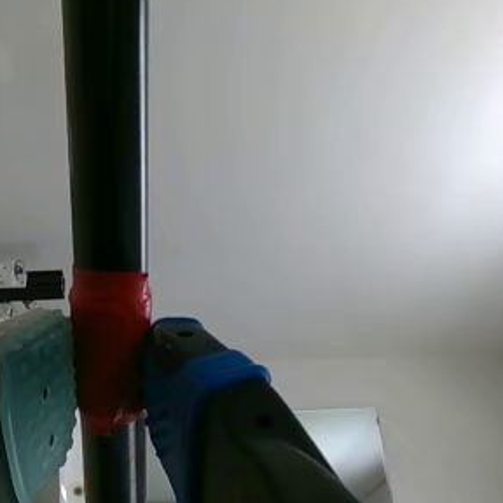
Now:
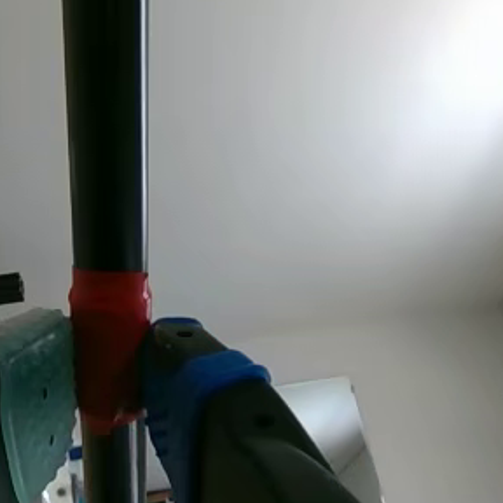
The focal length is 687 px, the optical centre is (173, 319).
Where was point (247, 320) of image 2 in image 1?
[279, 341]
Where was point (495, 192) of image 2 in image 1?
out of view
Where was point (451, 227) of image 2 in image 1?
[495, 270]
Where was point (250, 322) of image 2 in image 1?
[283, 343]
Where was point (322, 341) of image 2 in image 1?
[352, 370]
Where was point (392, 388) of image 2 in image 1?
[418, 425]
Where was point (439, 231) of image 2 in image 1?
[482, 272]
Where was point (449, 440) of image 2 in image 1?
[472, 484]
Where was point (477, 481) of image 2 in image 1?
out of view
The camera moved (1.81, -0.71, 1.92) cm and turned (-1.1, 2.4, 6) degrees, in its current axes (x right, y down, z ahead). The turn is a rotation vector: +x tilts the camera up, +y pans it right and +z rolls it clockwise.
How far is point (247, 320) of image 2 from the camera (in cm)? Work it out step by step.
Match in image 1: (279, 341)
Lens distortion: small
Corrected for the turn = (279, 341) rotated by (1.1, -2.4, -6) degrees = (251, 318)
Disparity in x = 251 − 247 = 4 px, too small to triangulate
Depth ≈ 254.8 cm
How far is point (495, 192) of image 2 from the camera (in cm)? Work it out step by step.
Match in image 1: out of view, so can't triangulate
Depth ≈ 204.6 cm
